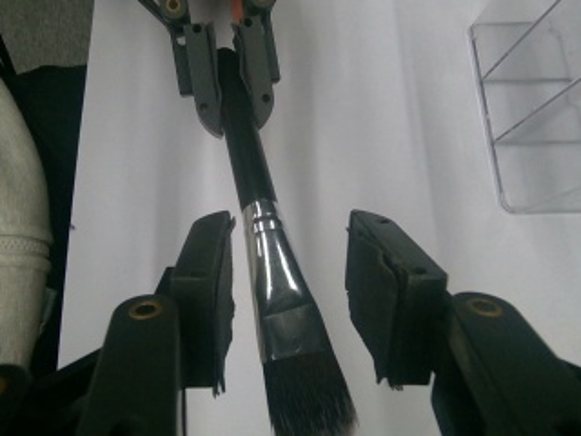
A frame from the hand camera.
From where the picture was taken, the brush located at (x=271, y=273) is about 10.2 cm away.
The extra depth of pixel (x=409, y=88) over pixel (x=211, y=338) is 17.8 cm.
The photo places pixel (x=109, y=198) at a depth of 21.8 cm.
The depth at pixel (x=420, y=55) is 25.8 cm.
